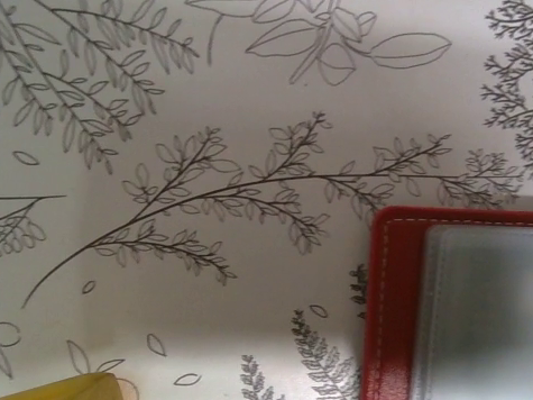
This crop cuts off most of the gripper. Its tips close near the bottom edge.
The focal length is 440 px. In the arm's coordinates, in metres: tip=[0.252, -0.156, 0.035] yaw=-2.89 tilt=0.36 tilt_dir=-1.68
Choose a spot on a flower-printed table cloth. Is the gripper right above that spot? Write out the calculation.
Flower-printed table cloth: pixel (195, 128)
Going straight down, the gripper lands at: (325, 347)
Gap right in the picture ≈ -0.031 m
Gap up in the picture ≈ 0.057 m
Picture right, in the arm's axes = (cos(yaw), sin(yaw)) = (cos(-2.89), sin(-2.89)) = (-0.969, -0.249)
Picture up, in the arm's axes = (-sin(yaw), cos(yaw)) = (0.249, -0.969)
Move = gap right × picture right + gap up × picture up = -0.031 × (-0.969, -0.249) + 0.057 × (0.249, -0.969) = (0.044, -0.048) m
New position = tip + move = (0.252, -0.156) + (0.044, -0.048) = (0.296, -0.204) m
Length of the move = √(0.044² + (-0.048)²) = 0.065 m
Lined up (within 0.02 m)? 0.065 ≥ 0.02, so no
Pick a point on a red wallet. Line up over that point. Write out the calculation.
Red wallet: pixel (400, 234)
Going straight down, the gripper lands at: (325, 347)
Gap right in the picture ≈ 0.020 m
Gap up in the picture ≈ 0.030 m
Picture right, in the arm's axes = (cos(yaw), sin(yaw)) = (cos(-2.89), sin(-2.89)) = (-0.969, -0.249)
Picture up, in the arm's axes = (-sin(yaw), cos(yaw)) = (0.249, -0.969)
Move = gap right × picture right + gap up × picture up = 0.020 × (-0.969, -0.249) + 0.030 × (0.249, -0.969) = (-0.012, -0.034) m
New position = tip + move = (0.252, -0.156) + (-0.012, -0.034) = (0.240, -0.190) m
Length of the move = √((-0.012)² + (-0.034)²) = 0.036 m
Lined up before the move (within 0.02 m)? 0.036 ≥ 0.02, so no
